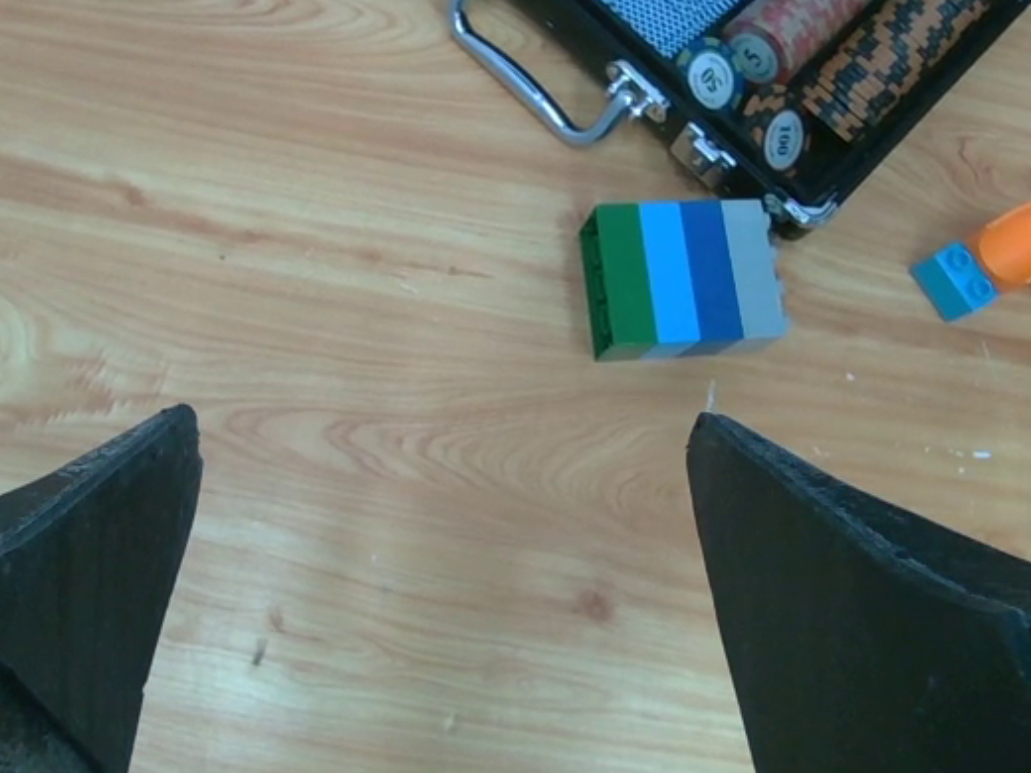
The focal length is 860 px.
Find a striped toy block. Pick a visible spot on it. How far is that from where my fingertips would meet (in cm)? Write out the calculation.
Where the fingertips would meet: pixel (443, 431), depth ~ 14.9 cm
Striped toy block: pixel (679, 254), depth ~ 37.1 cm
Forward = object depth - fingertip depth = 37.1 - 14.9 = 22.2 cm
Right of the fingertips ~ 10.0 cm
Down from the fingertips ~ -5.0 cm
Distance = sqrt(forward**2 + right**2 + down**2) = sqrt(22.2**2 + 10.0**2 + (-5.0)**2) = 24.9 cm
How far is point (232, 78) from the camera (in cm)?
40.7
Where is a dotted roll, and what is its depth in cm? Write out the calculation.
Location: (907, 36)
Edge pixels: (869, 16), (925, 72)
Apparent span = sqrt((925 - 869)**2 + (72 - 16)**2) = 79 px
True span ~ 3.8 cm
Distance = focal length * true span / apparent span = 860 * 3.8 / 79 = 41.4 cm
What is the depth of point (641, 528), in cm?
37.0
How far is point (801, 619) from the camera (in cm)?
10.4
